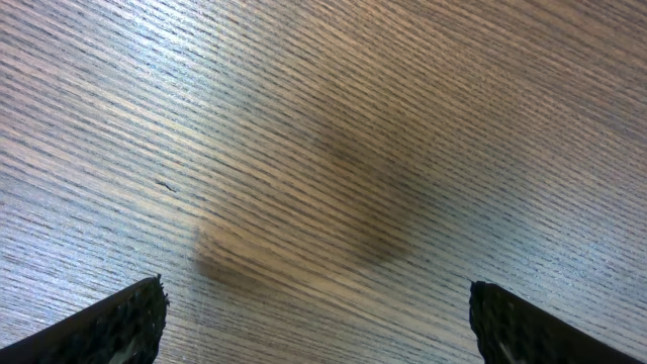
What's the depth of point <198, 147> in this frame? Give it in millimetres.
approximately 107mm
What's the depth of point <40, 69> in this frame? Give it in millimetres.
approximately 99mm
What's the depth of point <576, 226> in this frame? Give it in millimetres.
approximately 121mm
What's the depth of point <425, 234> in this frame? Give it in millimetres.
approximately 117mm
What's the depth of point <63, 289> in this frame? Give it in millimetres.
approximately 111mm
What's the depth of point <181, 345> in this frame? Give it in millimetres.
approximately 118mm
